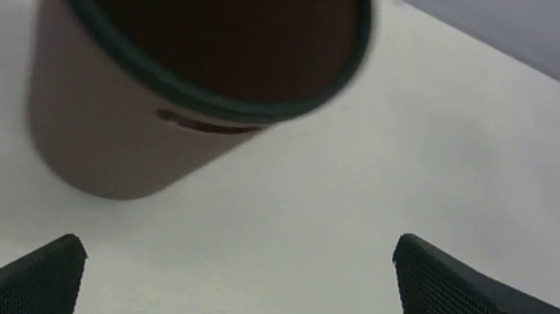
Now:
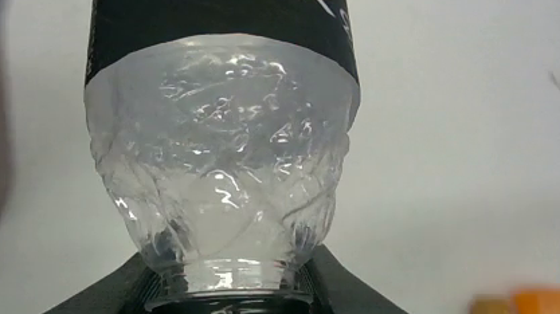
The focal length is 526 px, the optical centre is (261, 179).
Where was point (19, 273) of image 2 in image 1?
[184, 237]
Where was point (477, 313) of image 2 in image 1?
out of view
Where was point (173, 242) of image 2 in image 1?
moved
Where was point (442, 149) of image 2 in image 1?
[483, 244]
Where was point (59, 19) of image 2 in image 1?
hidden
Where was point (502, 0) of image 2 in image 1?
[545, 144]
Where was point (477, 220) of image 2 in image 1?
hidden
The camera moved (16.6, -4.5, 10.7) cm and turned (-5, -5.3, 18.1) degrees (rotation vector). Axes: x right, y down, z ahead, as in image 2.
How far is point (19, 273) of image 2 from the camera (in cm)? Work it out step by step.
Same point in image 1: (184, 237)
Lens distortion: small
Corrected for the turn = (184, 237) rotated by (5, 5.3, -18.1) degrees = (247, 204)
Parallax in x = 247 - 19 = 228 px
Pixels from centre = 247 - 261 = -14 px
Depth = (focal length * move right - pixels from centre * move ahead) / parallax = (526 * 16.6 - (-14) * 10.7) / 228 = (8731.6 - (-149.8)) / 228 = 8881.4 / 228 = 39.0 cm
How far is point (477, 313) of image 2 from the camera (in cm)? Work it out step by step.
Same point in image 1: out of view, so can't triangulate
Estimated depth ~ 47.8 cm
